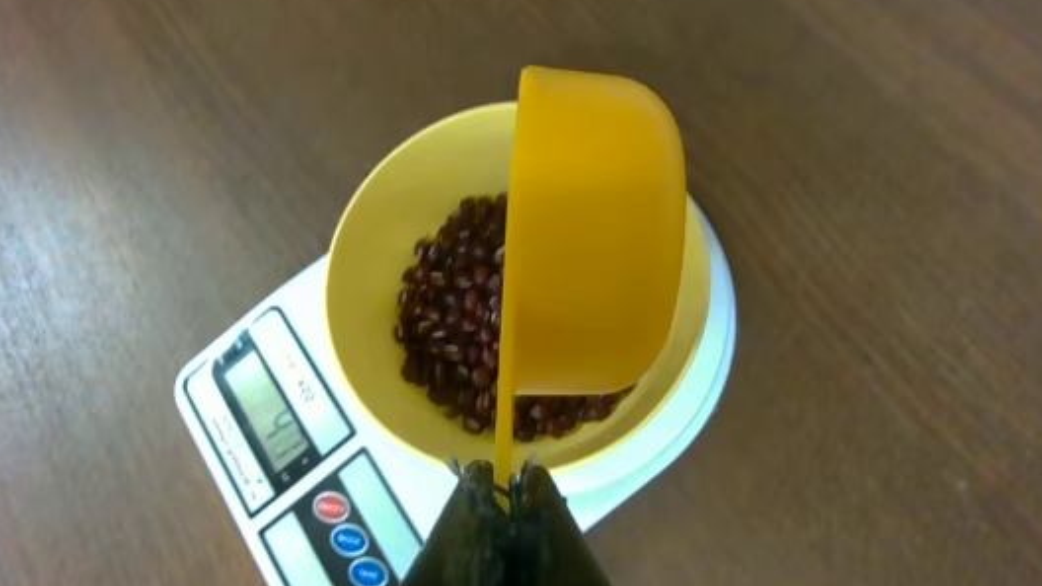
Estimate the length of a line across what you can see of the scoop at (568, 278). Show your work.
True span ≈ 2.9 cm
Opposite edges: (503, 275), (677, 284)
Apparent span = √((677 - 503)² + (284 - 275)²) = 174 px
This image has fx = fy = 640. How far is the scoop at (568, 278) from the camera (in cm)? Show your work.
Depth = focal length × true span / apparent span = 640 × 2.9 / 174 = 10.7 cm
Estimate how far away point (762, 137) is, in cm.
29.4
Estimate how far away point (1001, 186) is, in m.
0.27
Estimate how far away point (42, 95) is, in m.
0.36
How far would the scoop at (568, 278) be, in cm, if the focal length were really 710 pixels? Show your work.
Depth = focal length × true span / apparent span = 710 × 2.9 / 174 = 11.8 cm
